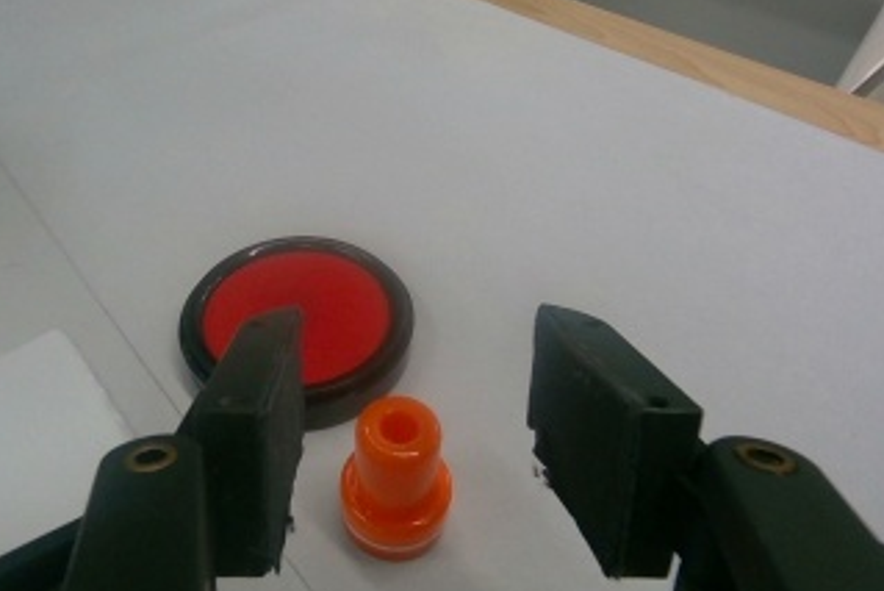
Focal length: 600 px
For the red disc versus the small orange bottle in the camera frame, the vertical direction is up.
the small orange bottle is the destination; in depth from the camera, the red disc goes closer
